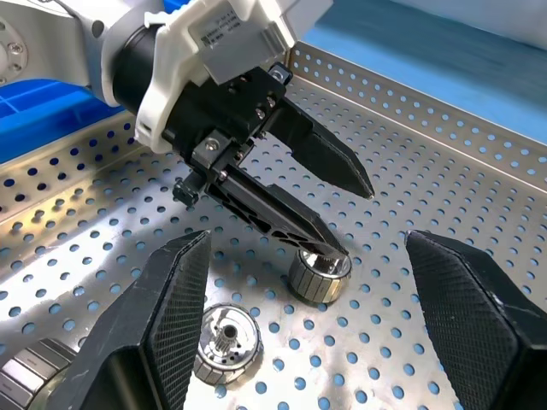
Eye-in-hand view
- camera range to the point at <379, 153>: 326 mm.
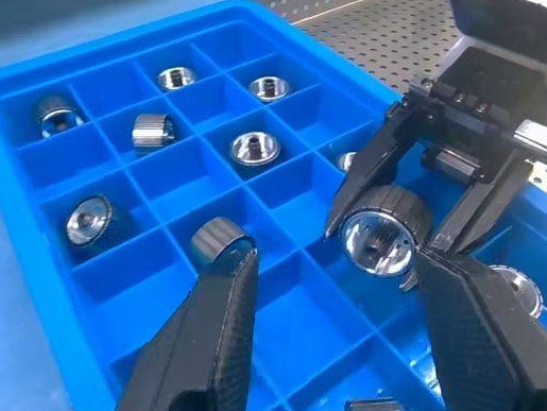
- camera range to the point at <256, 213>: 245 mm.
